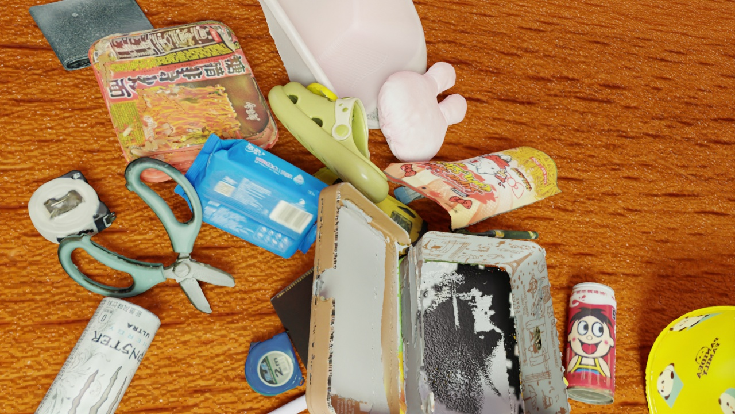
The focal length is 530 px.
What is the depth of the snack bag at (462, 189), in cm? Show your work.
Endpoints: (393, 181), (553, 160)
Real size ≈ 19.6 cm
Size in the image = √((553 − 393)² + (181 − 160)²) = 161 px
Depth = focal length × real size / size in the image = 530 × 19.6 / 161 = 64.5 cm
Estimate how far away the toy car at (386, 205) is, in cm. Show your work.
Endpoints: (325, 166), (423, 234)
Real size ≈ 14.1 cm
Size in the image = √((423 − 325)² + (234 − 166)²) = 119 px
Depth = focal length × real size / size in the image = 530 × 14.1 / 119 = 62.8 cm
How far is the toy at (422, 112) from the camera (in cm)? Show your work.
Endpoints: (429, 67), (429, 160)
Real size ≈ 12.2 cm
Size in the image = 160 − 67 = 93 px
Depth = focal length × real size / size in the image = 530 × 12.2 / 93 = 69.5 cm
